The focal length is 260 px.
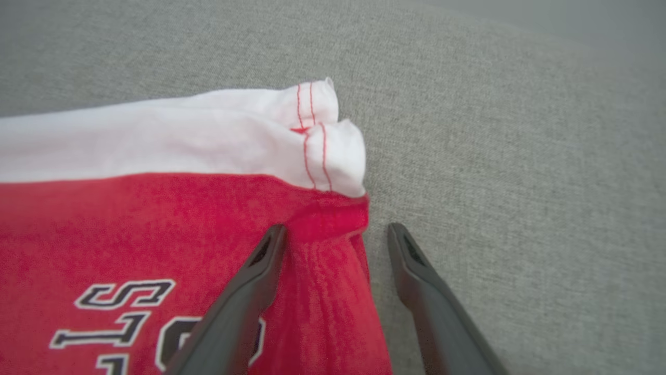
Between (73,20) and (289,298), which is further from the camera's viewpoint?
(73,20)

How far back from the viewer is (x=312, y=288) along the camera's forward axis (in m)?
0.093

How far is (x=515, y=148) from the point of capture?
0.134 metres

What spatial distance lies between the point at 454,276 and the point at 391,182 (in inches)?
1.88

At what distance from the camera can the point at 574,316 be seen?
10.5 cm

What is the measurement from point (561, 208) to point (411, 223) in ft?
0.258

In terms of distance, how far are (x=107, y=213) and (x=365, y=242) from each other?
0.342 feet

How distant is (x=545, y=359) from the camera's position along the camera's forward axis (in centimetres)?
9.8

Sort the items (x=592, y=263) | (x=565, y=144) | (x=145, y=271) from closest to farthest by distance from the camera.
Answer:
(x=145, y=271), (x=592, y=263), (x=565, y=144)

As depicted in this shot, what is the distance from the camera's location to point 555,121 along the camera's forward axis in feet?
0.473

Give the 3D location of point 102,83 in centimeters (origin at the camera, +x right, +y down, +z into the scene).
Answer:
(-11.8, -5.3, 12.7)

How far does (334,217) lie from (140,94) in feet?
0.378

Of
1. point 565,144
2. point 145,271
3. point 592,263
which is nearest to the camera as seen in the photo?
point 145,271

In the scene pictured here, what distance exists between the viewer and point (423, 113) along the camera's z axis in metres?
0.137

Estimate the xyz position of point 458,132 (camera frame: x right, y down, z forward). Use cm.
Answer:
(6.6, -2.8, 13.5)

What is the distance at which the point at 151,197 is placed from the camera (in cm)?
10.3

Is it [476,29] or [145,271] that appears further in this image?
[476,29]

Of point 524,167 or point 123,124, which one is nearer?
point 123,124

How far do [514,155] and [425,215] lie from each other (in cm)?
6.3

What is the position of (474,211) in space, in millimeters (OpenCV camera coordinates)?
(66, 12, 118)

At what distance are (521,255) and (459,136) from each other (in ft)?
0.207

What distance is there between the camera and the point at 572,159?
135 millimetres

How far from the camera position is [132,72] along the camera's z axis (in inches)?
5.18
